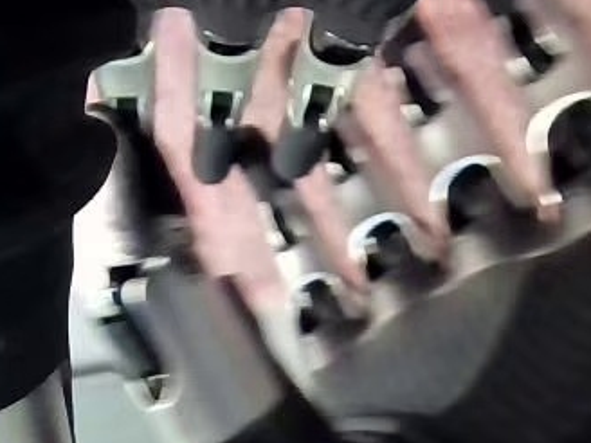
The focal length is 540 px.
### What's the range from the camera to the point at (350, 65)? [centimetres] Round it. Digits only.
15

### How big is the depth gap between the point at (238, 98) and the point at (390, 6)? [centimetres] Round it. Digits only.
5

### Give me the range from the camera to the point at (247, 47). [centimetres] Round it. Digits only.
14

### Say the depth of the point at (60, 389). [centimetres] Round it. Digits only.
8

